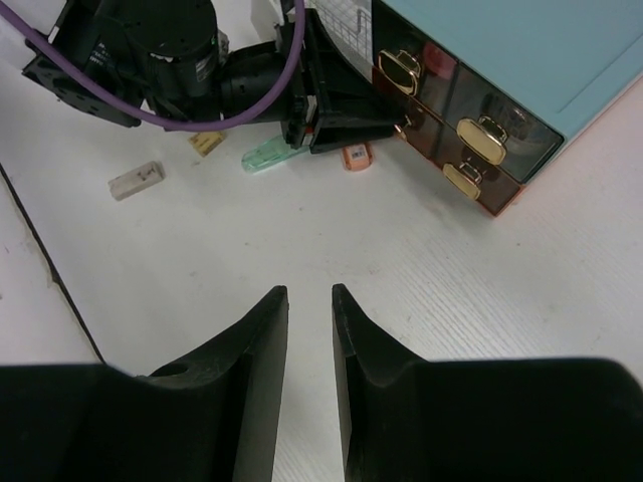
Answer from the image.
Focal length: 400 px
Find a teal drawer box. Give the pixel, then the depth in inches.
=> (522, 50), 9.7 inches
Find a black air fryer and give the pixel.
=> no black air fryer in this image
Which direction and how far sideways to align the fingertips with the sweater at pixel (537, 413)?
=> sweater not found
